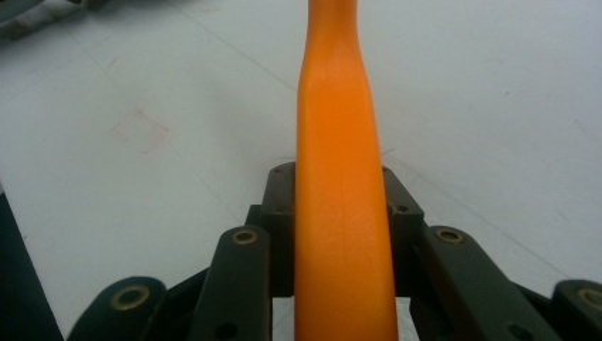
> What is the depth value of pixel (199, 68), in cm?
25 centimeters.
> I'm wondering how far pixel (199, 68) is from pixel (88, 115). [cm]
10 centimeters.
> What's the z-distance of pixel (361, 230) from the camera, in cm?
7 centimeters.
